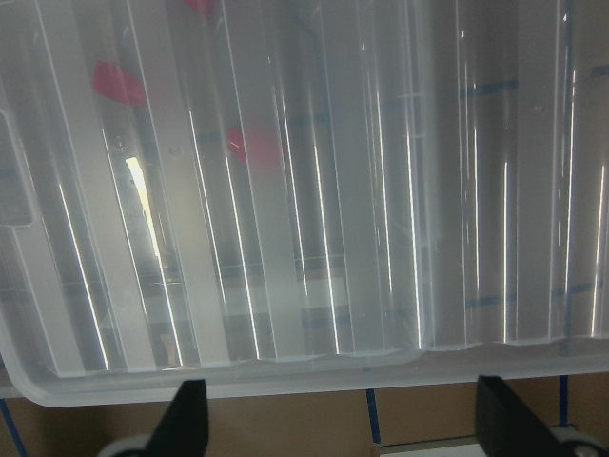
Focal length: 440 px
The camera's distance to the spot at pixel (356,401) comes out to 56 cm.
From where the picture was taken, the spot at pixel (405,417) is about 57 cm away.
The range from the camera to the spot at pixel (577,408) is 56 cm.
